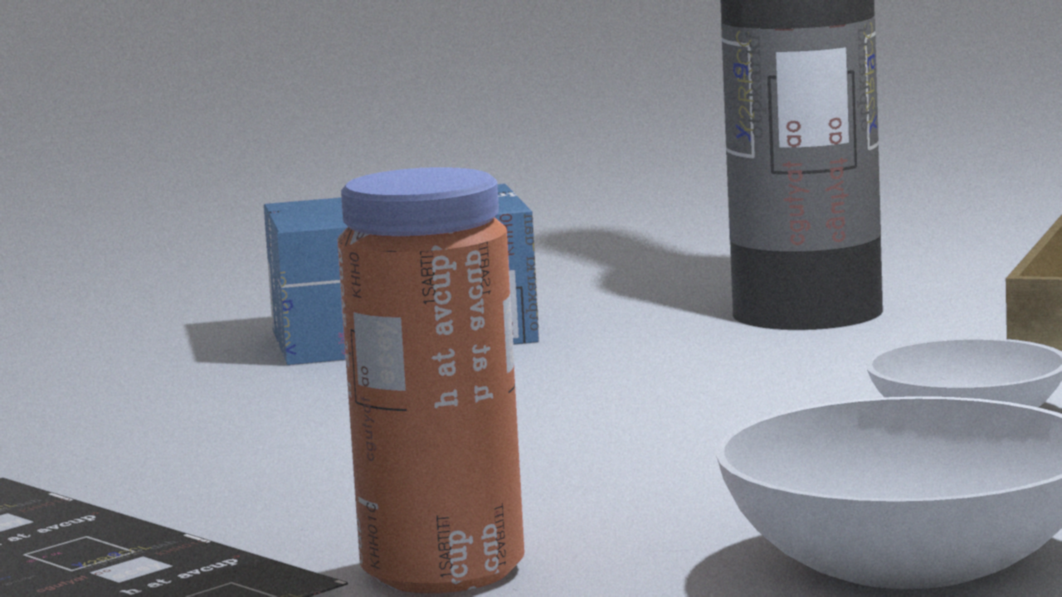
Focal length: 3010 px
Work out how far the bowl seen at x=968, y=368 is from the camera's viewpoint.
[A] 0.74 m
[B] 1.34 m
[B]
Find the depth of the jar seen at x=431, y=379.
[A] 1.09 m
[B] 0.73 m
[A]
Work out whether the spot at pixel x=387, y=283 or the spot at pixel x=489, y=102 is the more distant one.
[A] the spot at pixel x=387, y=283
[B] the spot at pixel x=489, y=102
[B]
What's the depth of the spot at pixel x=410, y=255 in this frame?
[A] 0.10 m
[B] 1.08 m
[C] 0.23 m
[D] 0.49 m
[B]
Report the point-to-point distance between the spot at pixel x=489, y=102 and the spot at pixel x=489, y=271.
[A] 1.16 m
[B] 0.63 m
[C] 0.34 m
[D] 2.17 m
[A]
Distance from the spot at pixel x=559, y=183 to the jar seen at x=431, y=379?
[A] 0.19 m
[B] 0.50 m
[C] 0.83 m
[D] 0.31 m
[C]
Tell me the distance between the bowl seen at x=968, y=368 and the spot at pixel x=701, y=7.
[A] 1.42 m
[B] 0.71 m
[A]
Does the spot at pixel x=489, y=271 lie beyond 1.8 m of the camera?
[A] Yes
[B] No
[B]
